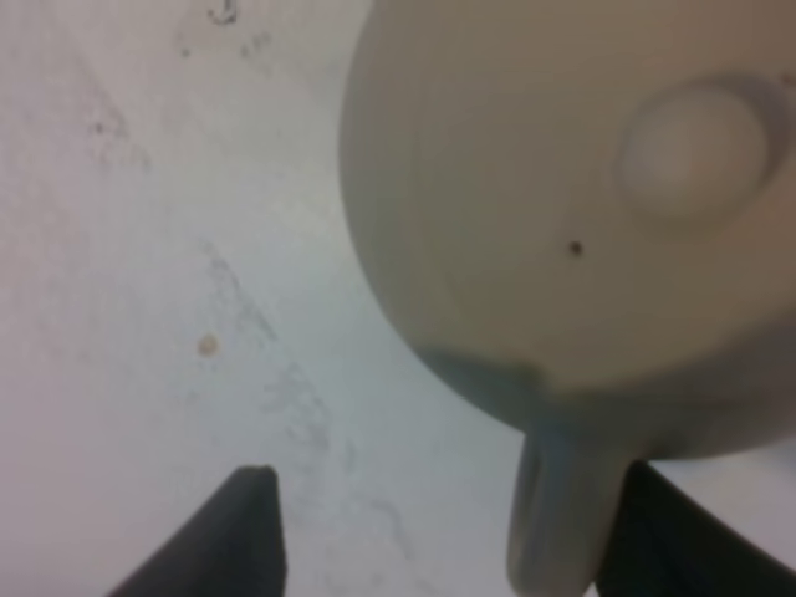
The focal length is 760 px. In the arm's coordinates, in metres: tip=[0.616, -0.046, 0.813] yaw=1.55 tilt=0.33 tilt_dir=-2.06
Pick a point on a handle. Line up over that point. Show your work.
Handle: pixel (570, 479)
Going straight down, the gripper lands at: (475, 374)
Gap right in the image ≈ 0.024 m
Gap up in the image ≈ 0.007 m, after correcting for the viewing angle (in raw pixels, the point is below the landing spot)
Image right, in the arm's axes = (cos(yaw), sin(yaw)) = (cos(1.55), sin(1.55)) = (0.021, 1.000)
Image up, in the arm's axes = (-sin(yaw), cos(yaw)) = (-1.000, 0.021)
Move = gap right × image right + gap up × image up = 0.024 × (0.021, 1.000) + 0.007 × (-1.000, 0.021) = (-0.006, 0.024) m
Target = tip + move = (0.616, -0.046) + (-0.006, 0.024) = (0.610, -0.022) m
Distance to move = √((-0.006)² + 0.024²) = 0.025 m
Lined up already (within 0.02 m)? 0.025 ≥ 0.02, so no
